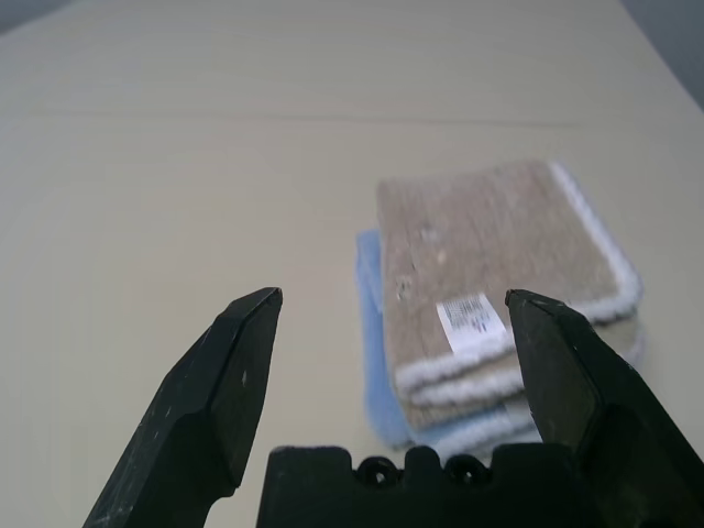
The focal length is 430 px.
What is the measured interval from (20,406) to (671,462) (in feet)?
1.102

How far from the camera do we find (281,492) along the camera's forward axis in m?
0.062

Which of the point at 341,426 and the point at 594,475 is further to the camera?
the point at 341,426

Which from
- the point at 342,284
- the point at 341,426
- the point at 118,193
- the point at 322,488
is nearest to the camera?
the point at 322,488

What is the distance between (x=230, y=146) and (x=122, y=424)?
1.080 feet

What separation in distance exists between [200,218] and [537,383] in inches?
14.58

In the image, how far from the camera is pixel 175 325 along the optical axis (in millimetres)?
318

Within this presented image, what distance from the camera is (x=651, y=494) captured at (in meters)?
0.068

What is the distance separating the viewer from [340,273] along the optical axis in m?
0.355

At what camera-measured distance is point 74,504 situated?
0.758 ft

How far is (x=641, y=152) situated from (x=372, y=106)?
0.298 meters

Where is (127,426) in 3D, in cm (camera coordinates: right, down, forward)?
(-13.3, 9.9, 26.1)

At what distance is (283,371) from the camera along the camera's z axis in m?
0.288

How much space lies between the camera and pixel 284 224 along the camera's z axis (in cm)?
40.0

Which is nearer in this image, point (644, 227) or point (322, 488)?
point (322, 488)

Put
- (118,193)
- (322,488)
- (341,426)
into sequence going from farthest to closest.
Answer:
(118,193), (341,426), (322,488)

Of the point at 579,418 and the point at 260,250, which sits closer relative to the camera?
the point at 579,418

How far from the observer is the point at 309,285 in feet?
1.137

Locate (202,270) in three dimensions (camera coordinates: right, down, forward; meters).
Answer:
(-0.120, 0.005, 0.364)

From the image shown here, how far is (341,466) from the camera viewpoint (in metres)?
0.065

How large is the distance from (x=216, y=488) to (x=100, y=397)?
9.33 inches

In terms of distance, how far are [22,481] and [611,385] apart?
29.9cm

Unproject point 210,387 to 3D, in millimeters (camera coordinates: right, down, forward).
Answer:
(-25, 23, 79)
